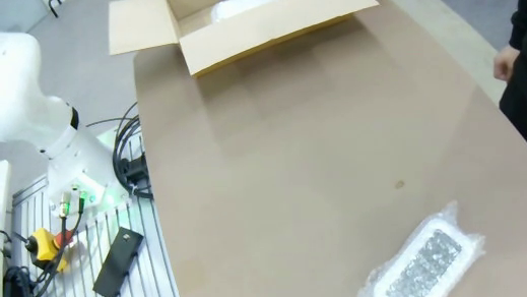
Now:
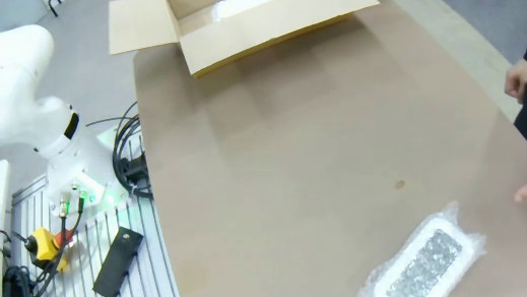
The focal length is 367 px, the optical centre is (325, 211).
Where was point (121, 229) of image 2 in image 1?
[121, 229]
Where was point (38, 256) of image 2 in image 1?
[38, 257]
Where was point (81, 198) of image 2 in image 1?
[82, 199]
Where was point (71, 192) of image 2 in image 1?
[71, 193]
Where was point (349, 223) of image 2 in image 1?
[349, 223]
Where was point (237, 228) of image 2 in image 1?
[237, 228]
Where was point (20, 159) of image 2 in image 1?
[21, 159]
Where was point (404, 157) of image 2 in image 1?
[404, 157]
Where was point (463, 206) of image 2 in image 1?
[462, 207]
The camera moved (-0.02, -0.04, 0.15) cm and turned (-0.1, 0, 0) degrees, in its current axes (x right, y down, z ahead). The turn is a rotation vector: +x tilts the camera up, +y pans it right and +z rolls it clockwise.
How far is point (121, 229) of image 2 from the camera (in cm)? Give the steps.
In image 1: (121, 229)
Lens distortion: too large to triangulate
Estimated depth ≈ 68.3 cm
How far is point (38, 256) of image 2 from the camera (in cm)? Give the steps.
In image 1: (38, 257)
Lens distortion: too large to triangulate
Estimated depth ≈ 59.8 cm
